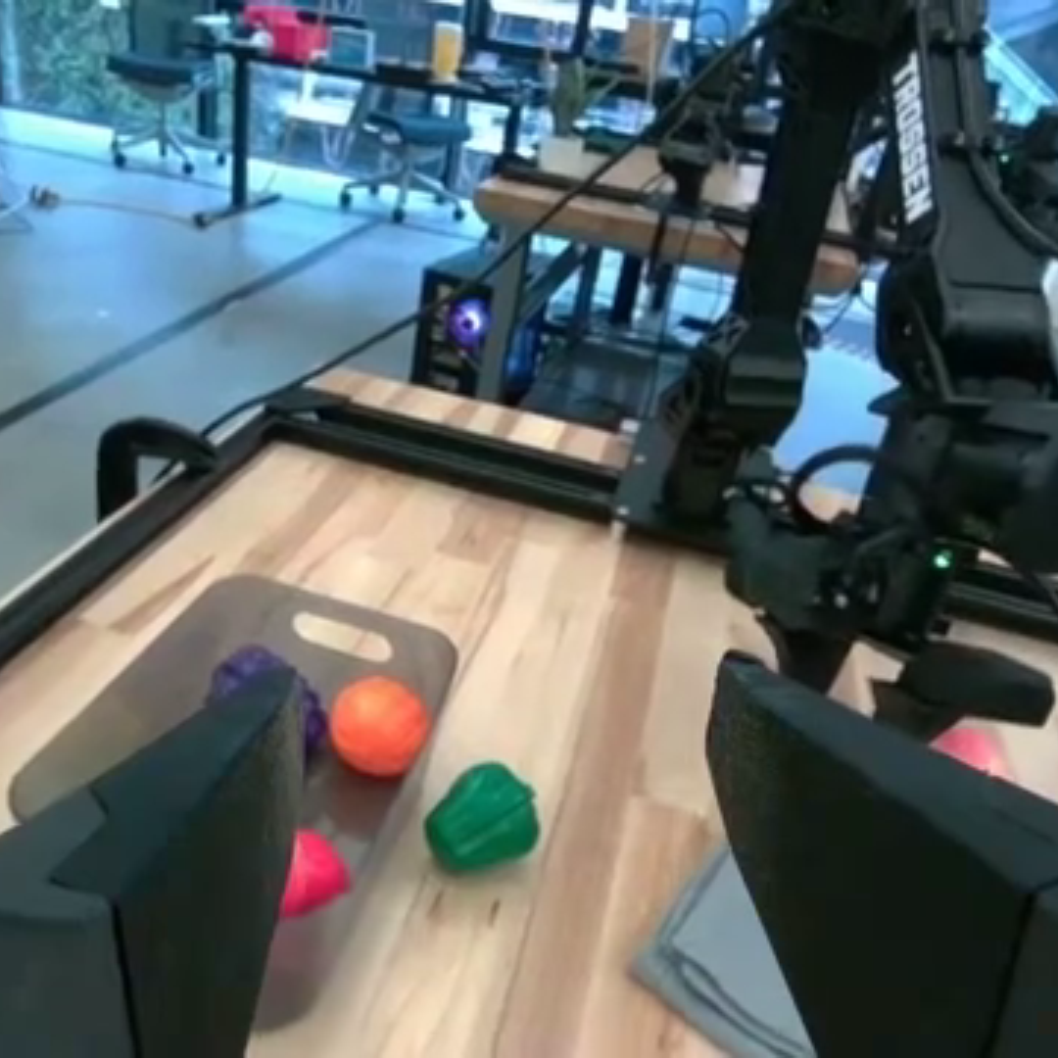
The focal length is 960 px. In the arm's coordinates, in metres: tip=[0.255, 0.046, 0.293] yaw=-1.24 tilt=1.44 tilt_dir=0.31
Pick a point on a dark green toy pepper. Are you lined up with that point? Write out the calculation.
Dark green toy pepper: pixel (483, 824)
Spot straight below the gripper: below the image
Offset right in the image ≈ 0.061 m
Offset up in the image ≈ 0.245 m
Image right, in the arm's axes = (cos(yaw), sin(yaw)) = (cos(-1.24), sin(-1.24)) = (0.325, -0.946)
Image up, in the arm's axes = (-sin(yaw), cos(yaw)) = (0.946, 0.325)
Move = offset right × image right + offset up × image up = 0.061 × (0.325, -0.946) + 0.245 × (0.946, 0.325) = (0.252, 0.022) m
New position = tip + move = (0.255, 0.046) + (0.252, 0.022) = (0.507, 0.068) m
Length of the move = √(0.252² + 0.022²) = 0.253 m
Lined up (within 0.02 m)? 0.253 ≥ 0.02, so no
